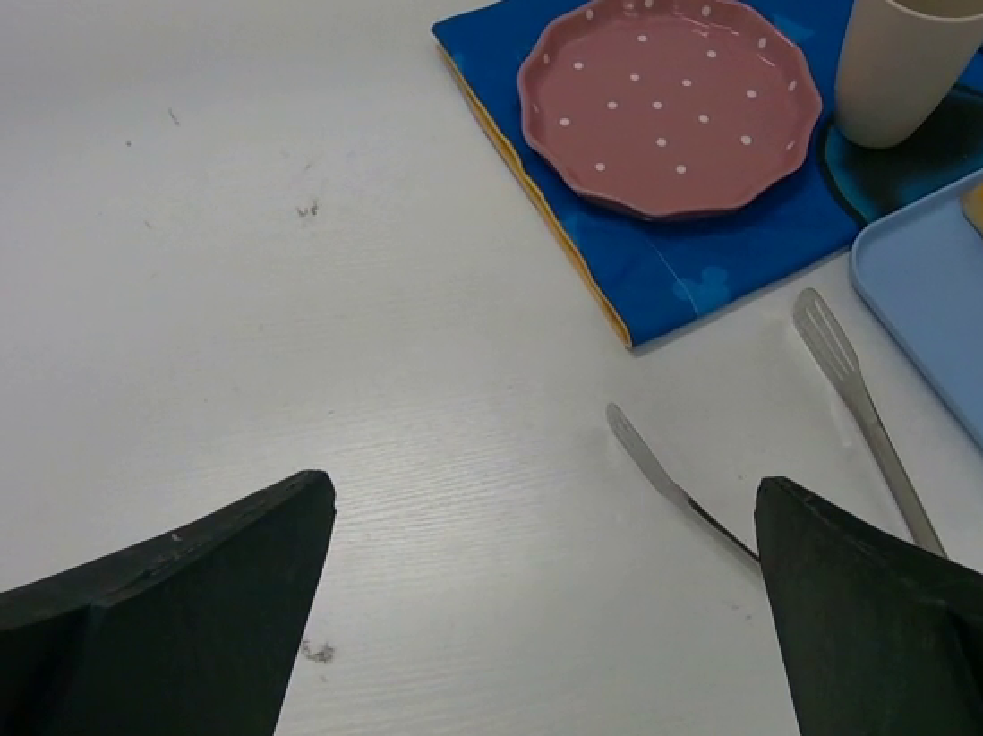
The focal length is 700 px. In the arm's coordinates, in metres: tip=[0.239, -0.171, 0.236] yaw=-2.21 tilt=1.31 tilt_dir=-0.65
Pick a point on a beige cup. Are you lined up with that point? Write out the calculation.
Beige cup: at (921, 22)
Going straight down, the gripper lands at: (542, 626)
Offset right in the picture ≈ 0.195 m
Offset up in the picture ≈ 0.289 m
Picture right, in the arm's axes = (cos(yaw), sin(yaw)) = (cos(-2.21), sin(-2.21)) = (-0.597, -0.803)
Picture up, in the arm's axes = (-sin(yaw), cos(yaw)) = (0.803, -0.597)
Move = offset right · picture right + offset up · picture up = 0.195 · (-0.597, -0.803) + 0.289 · (0.803, -0.597) = (0.116, -0.329) m
Goal = tip + move = (0.239, -0.171) + (0.116, -0.329) = (0.355, -0.500) m
Distance to move = √(0.116² + (-0.329)²) = 0.349 m
Lined up (within 0.02 m)? 0.349 ≥ 0.02, so no
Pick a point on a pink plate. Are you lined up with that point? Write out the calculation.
Pink plate: at (670, 102)
Going straight down, the gripper lands at: (542, 626)
Offset right in the picture ≈ 0.080 m
Offset up in the picture ≈ 0.330 m
Picture right, in the arm's axes = (cos(yaw), sin(yaw)) = (cos(-2.21), sin(-2.21)) = (-0.597, -0.803)
Picture up, in the arm's axes = (-sin(yaw), cos(yaw)) = (0.803, -0.597)
Move = offset right · picture right + offset up · picture up = 0.080 · (-0.597, -0.803) + 0.330 · (0.803, -0.597) = (0.217, -0.261) m
Goal = tip + move = (0.239, -0.171) + (0.217, -0.261) = (0.456, -0.432) m
Distance to move = √(0.217² + (-0.261)²) = 0.339 m
Lined up (within 0.02 m)? 0.339 ≥ 0.02, so no
